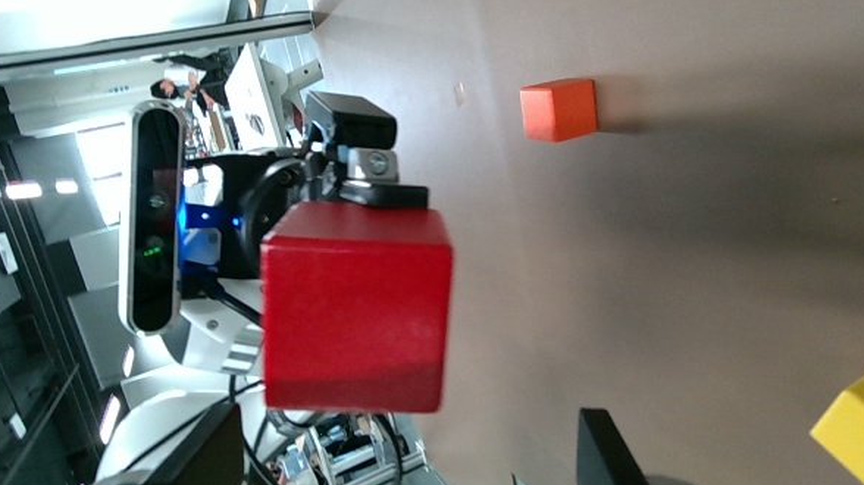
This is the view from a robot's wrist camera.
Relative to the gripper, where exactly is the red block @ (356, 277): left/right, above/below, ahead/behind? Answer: 18 millimeters left, 39 millimeters up and 13 millimeters forward
